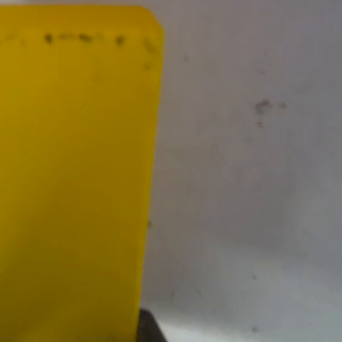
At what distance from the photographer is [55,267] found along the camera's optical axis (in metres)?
0.073

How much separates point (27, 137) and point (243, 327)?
0.071 meters

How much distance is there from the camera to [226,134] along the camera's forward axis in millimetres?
87

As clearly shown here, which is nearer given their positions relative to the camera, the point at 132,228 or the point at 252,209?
the point at 132,228

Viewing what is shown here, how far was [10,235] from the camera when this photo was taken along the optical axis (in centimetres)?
6.8

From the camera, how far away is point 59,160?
0.063 m

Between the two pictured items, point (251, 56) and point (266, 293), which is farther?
point (266, 293)

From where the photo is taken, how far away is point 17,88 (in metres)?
0.056

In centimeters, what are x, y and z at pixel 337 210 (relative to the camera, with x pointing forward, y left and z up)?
(9.5, -2.9, -0.6)

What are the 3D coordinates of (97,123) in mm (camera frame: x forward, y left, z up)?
(61, 10, 6)

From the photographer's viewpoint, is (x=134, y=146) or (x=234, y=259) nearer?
(x=134, y=146)

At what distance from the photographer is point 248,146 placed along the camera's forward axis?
8.9cm

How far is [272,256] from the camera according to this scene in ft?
0.331

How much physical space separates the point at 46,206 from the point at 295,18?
50 mm

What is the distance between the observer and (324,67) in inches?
3.18

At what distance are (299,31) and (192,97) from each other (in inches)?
0.80

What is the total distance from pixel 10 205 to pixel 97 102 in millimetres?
21
